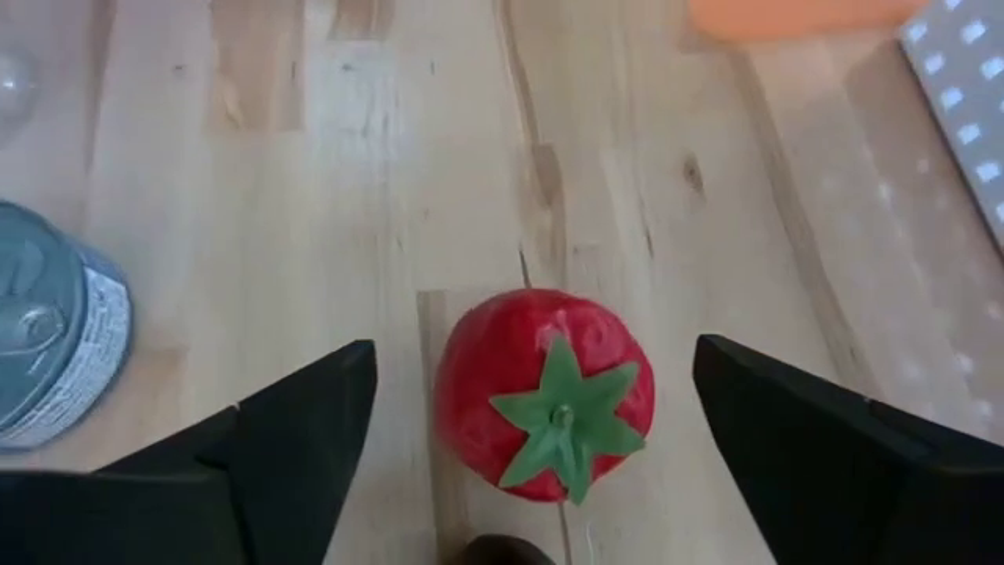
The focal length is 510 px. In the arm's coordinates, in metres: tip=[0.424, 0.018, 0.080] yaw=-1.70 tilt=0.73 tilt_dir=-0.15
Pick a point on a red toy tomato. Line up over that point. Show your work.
Red toy tomato: at (545, 411)
Going straight down, the gripper lands at: (537, 385)
Error right in the image ≈ 0.002 m
Error up in the image ≈ -0.007 m
Image right, in the arm's axes = (cos(yaw), sin(yaw)) = (cos(-1.70), sin(-1.70)) = (-0.129, -0.992)
Image up, in the arm's axes = (-sin(yaw), cos(yaw)) = (0.992, -0.129)
Move = error right * image right + error up * image up = 0.002 * (-0.129, -0.992) + (-0.007) * (0.992, -0.129) = (-0.007, -0.001) m
Target = tip + move = (0.424, 0.018) + (-0.007, -0.001) = (0.417, 0.017) m
Distance to move = sqrt((-0.007)^2 + (-0.001)^2) = 0.007 m
Lined up to begin with (within 0.02 m)? 0.007 < 0.02, so yes
